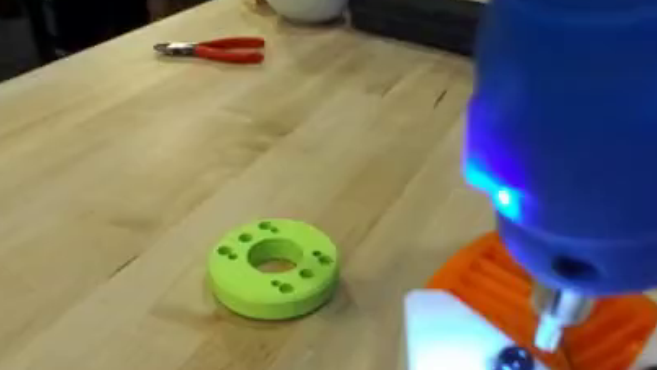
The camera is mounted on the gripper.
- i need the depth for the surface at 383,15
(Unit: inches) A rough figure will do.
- about 32 inches
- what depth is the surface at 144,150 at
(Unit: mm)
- about 554 millimeters
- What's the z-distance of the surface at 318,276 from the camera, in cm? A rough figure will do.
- about 39 centimeters
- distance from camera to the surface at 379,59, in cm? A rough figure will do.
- about 76 centimeters
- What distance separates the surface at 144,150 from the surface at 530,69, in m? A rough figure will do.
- about 0.52 meters
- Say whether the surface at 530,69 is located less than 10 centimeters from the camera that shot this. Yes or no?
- yes
